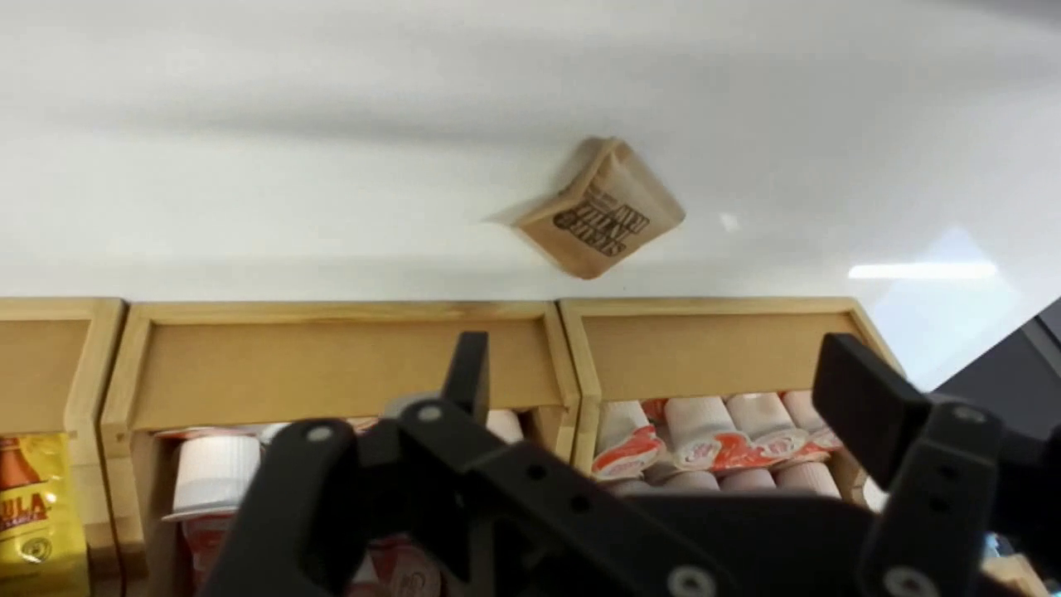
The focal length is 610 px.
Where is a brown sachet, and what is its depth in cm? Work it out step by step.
Position in the image: (604, 217)
Edge pixels: (557, 260), (652, 172)
Apparent span = sqrt((652 - 557)**2 + (260 - 172)**2) = 129 px
Actual span ~ 5.0 cm
Distance from the camera = focal length * actual span / apparent span = 610 * 5.0 / 129 = 23.6 cm
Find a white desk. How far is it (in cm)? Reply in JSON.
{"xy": [273, 191], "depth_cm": 19.7}
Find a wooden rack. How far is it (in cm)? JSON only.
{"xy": [713, 357], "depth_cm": 27.3}
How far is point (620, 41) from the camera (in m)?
0.18
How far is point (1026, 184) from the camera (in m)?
0.27
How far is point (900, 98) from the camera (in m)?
0.21
